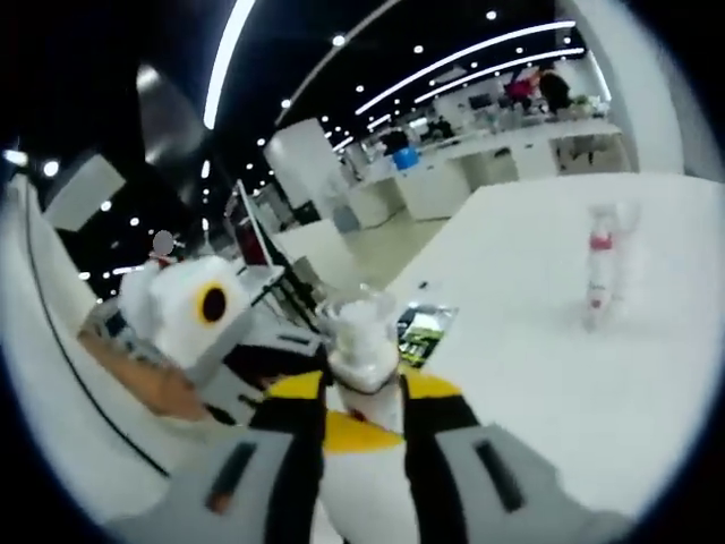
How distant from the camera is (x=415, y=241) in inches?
103.45

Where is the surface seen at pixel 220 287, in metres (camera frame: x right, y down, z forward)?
(-0.091, 0.012, 0.130)

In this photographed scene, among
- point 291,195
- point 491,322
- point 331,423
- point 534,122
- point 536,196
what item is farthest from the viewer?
point 291,195

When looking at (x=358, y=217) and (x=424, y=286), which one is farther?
(x=358, y=217)

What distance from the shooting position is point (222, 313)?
0.133 m

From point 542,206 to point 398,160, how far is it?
2558 millimetres

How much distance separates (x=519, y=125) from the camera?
2.350 meters

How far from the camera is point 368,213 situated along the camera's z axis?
3.804m

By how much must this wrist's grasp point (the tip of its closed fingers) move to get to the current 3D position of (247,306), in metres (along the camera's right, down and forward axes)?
(-0.098, -0.027, 0.033)

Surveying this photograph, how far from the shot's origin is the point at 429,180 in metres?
2.596

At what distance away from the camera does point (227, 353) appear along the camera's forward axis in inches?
5.56

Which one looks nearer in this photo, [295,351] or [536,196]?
[295,351]

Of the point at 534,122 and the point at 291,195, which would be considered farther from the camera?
the point at 291,195

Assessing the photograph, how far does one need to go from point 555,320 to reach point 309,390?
1.221ft

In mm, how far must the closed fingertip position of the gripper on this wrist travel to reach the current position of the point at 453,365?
251

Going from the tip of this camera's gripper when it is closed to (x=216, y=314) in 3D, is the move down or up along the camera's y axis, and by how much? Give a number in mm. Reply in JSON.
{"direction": "up", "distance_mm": 27}

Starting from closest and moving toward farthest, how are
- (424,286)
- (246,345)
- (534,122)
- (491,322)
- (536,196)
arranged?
(246,345), (491,322), (424,286), (536,196), (534,122)

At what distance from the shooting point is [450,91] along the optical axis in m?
3.822

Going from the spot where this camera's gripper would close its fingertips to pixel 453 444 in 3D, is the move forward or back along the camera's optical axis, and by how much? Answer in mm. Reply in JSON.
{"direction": "back", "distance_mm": 80}

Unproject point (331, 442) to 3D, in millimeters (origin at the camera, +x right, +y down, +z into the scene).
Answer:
(-17, 93, 101)

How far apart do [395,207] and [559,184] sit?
335.2 centimetres

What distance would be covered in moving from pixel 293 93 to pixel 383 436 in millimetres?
4230

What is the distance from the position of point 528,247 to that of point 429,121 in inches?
209.46

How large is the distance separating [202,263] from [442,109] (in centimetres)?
568.6

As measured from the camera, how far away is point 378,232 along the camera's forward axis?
3531 millimetres

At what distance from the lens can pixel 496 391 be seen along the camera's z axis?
0.248m

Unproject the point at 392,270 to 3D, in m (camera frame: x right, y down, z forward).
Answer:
(0.282, 0.011, 2.308)
